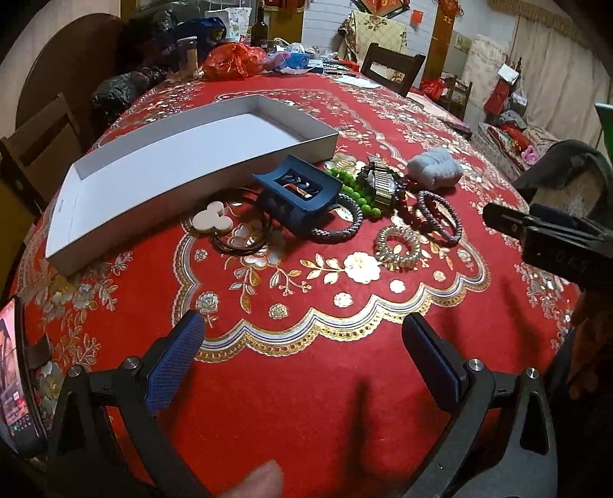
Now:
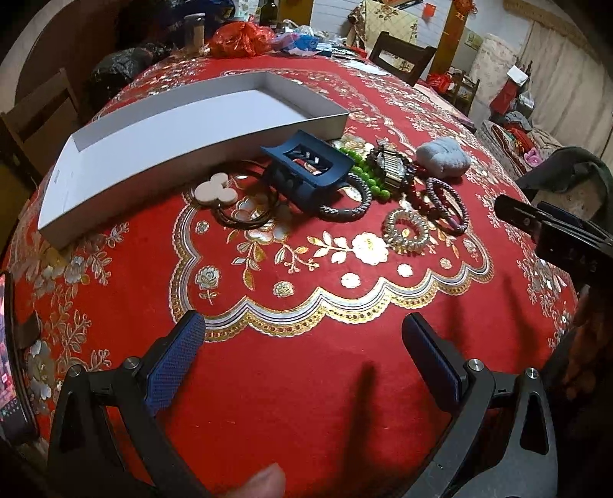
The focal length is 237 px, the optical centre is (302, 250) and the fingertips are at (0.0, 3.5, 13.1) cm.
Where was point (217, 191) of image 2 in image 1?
[213, 219]
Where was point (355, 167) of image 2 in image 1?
[346, 187]
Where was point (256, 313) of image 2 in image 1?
[254, 335]
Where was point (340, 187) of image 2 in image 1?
[331, 208]
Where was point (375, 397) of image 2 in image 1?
[371, 410]
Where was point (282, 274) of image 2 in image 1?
[277, 297]
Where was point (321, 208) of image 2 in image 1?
[312, 231]
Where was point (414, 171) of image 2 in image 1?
[404, 186]
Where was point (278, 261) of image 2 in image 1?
[273, 285]
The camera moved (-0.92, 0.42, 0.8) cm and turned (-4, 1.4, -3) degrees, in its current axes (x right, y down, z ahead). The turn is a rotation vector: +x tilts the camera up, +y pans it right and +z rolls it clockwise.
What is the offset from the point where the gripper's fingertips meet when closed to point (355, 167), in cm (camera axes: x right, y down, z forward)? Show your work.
Match in image 1: (346, 187)
Lens distortion: too large to triangulate
Estimated depth ≈ 21.5 cm
Right of the camera ≈ 5.1 cm
Down from the camera ≈ -8.0 cm
Offset = (right, down, depth) − fingertips = (5.1, -8.0, 21.5) − (0.0, 3.5, 13.1) = (5.1, -11.5, 8.4) cm
Would the fingertips close on that exact spot? no
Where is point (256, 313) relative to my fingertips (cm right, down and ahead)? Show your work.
Match in image 1: (254, 335)
Lens distortion: too large to triangulate
Estimated depth ≈ 13.5 cm
Right of the camera = (x − centre x) × depth ÷ focal length = (256 − 302) × 13.5 ÷ 237 = -2.6 cm
Down from the camera = (y − centre y) × depth ÷ focal length = (313 − 250) × 13.5 ÷ 237 = 3.6 cm
Offset = (right, down, depth) − fingertips = (-2.6, 3.6, 13.5) − (0.0, 3.5, 13.1) = (-2.6, 0.1, 0.4) cm
Would the fingertips close on that exact spot? maybe
